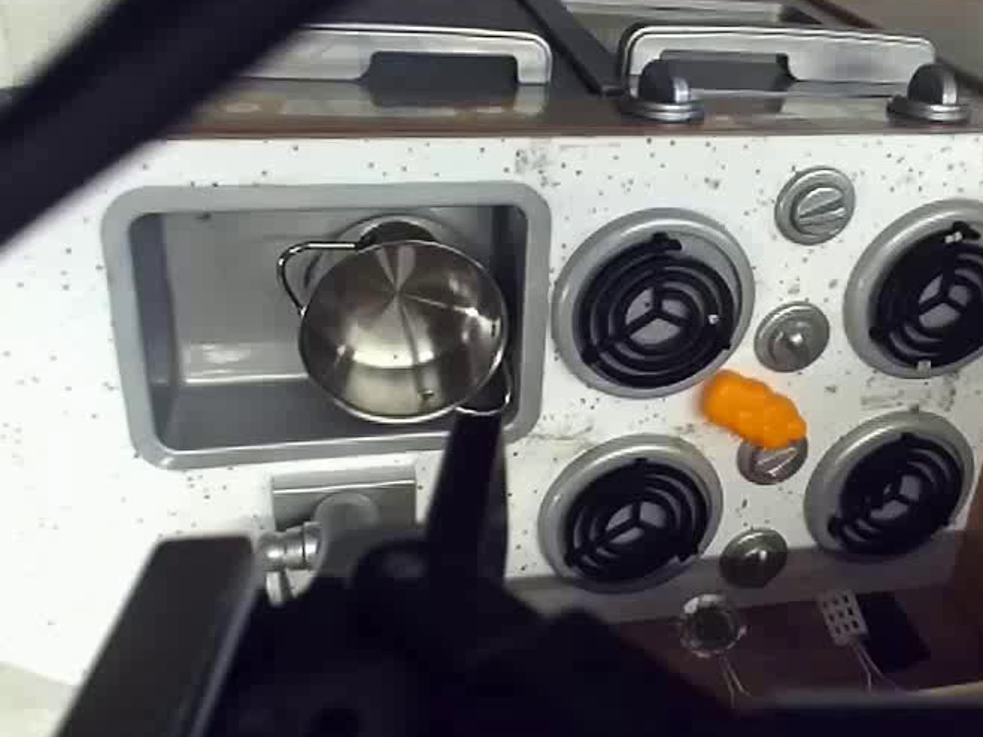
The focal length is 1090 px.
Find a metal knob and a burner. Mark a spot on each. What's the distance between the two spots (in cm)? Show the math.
Metal knob: pixel (816, 197), depth ≈ 68.7 cm
Burner: pixel (657, 279), depth ≈ 68.2 cm
Difference across the image ≈ 11.3 cm
Depth difference = 68.7 − 68.2 = 0.5 cm
Distance = √(difference across the image² + depth difference²) = √(11.3² + 0.5²) = 11.3 cm
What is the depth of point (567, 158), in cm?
64.8
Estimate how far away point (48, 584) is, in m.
0.70
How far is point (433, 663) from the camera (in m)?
0.10
